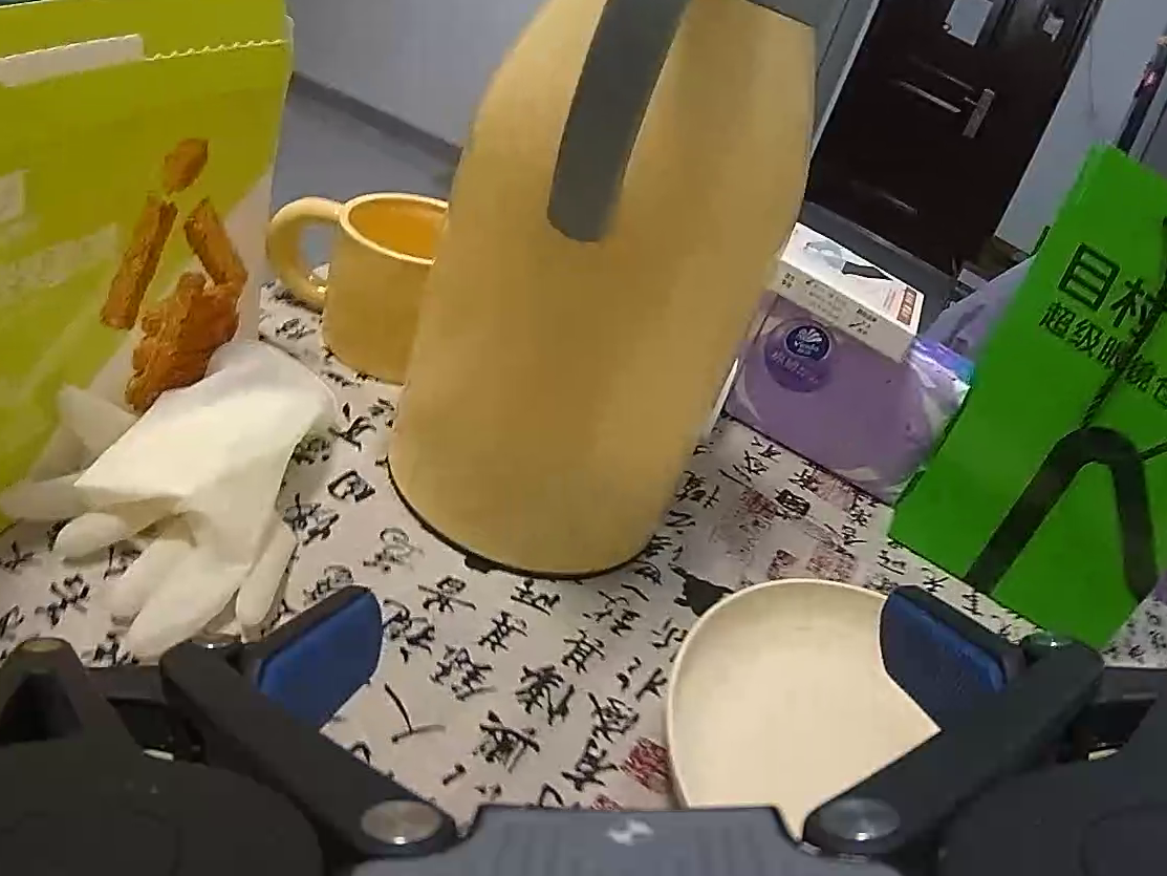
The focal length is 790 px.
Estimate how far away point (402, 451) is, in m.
0.353
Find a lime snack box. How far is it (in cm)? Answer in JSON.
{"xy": [60, 269], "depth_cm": 23.2}
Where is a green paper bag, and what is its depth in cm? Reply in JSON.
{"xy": [1107, 393], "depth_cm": 38.9}
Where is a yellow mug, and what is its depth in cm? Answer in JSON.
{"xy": [374, 280], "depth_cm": 40.0}
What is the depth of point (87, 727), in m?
0.062
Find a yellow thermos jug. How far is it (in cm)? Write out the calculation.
Location: (605, 330)
Edge pixels: (472, 124), (782, 250)
Span in the image = √((782 - 472)² + (250 - 124)²) = 335 px
True span ≈ 13.1 cm
Depth = focal length · true span / span in the image = 790 · 13.1 / 335 = 30.9 cm
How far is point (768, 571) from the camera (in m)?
0.402
